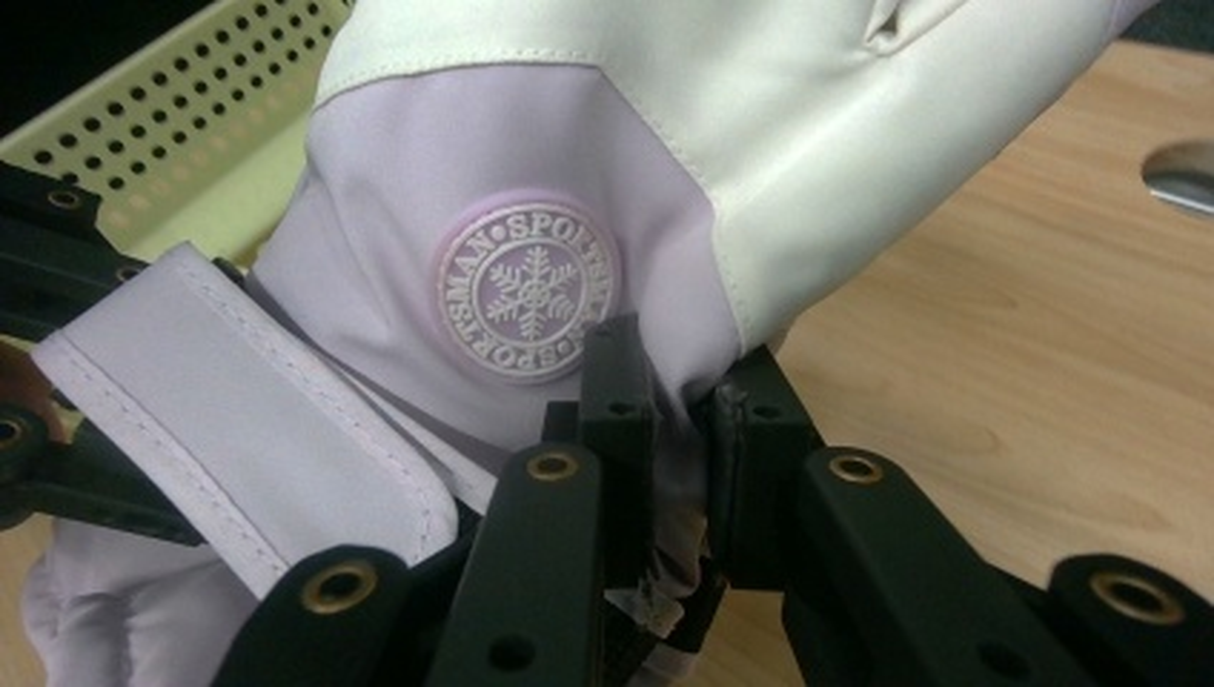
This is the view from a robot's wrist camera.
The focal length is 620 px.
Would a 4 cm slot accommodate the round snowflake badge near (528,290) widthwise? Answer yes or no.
Yes
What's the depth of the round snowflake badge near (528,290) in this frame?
8.4 cm
